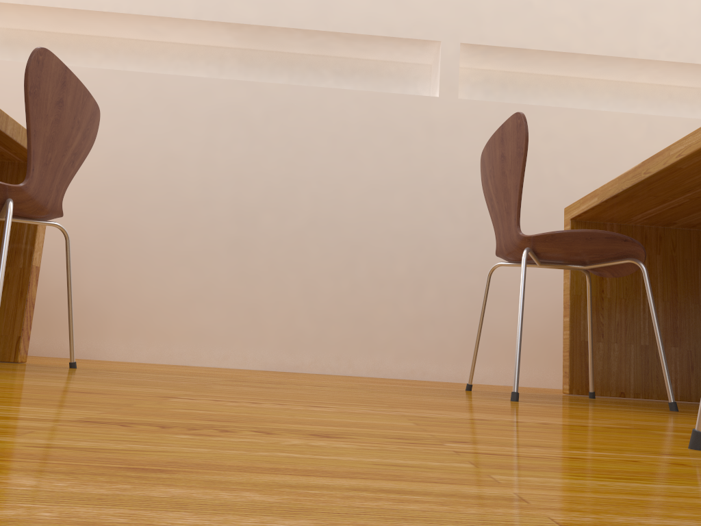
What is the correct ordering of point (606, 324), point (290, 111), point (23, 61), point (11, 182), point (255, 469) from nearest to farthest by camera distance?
1. point (255, 469)
2. point (11, 182)
3. point (606, 324)
4. point (290, 111)
5. point (23, 61)

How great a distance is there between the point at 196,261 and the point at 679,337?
1770 mm

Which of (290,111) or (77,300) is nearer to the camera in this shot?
(77,300)

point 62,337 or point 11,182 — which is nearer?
point 11,182

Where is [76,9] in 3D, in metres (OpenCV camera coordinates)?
(-1.17, -1.08, 2.60)

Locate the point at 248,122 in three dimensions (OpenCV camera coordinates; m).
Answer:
(-0.43, -0.59, 2.56)

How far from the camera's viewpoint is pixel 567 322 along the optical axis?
1929 millimetres

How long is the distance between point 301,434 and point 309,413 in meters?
0.21

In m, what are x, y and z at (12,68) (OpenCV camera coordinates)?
(-1.41, -0.81, 2.54)

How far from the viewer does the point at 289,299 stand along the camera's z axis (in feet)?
8.07

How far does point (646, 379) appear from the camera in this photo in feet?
6.24

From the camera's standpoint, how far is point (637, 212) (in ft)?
6.02

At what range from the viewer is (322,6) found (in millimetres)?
2659

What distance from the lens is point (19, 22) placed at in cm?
274

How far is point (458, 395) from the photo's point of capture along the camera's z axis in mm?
1426

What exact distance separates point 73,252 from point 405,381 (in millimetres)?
1415

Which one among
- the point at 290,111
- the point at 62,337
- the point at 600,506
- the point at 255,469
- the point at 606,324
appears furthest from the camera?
the point at 290,111

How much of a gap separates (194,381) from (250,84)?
1.63 metres

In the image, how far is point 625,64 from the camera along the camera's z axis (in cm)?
277

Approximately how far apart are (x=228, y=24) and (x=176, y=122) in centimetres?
50

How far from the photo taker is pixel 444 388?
1775mm

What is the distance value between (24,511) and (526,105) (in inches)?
105
